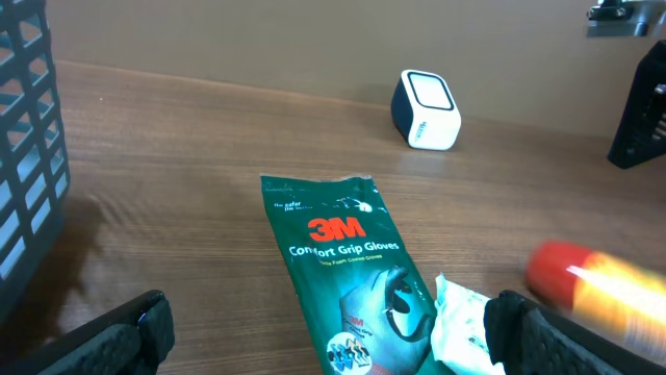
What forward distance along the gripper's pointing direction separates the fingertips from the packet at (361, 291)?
Approx. 145 millimetres
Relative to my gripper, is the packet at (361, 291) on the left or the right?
Right
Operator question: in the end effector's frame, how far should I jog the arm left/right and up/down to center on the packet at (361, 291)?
Right 24 millimetres / down 129 millimetres
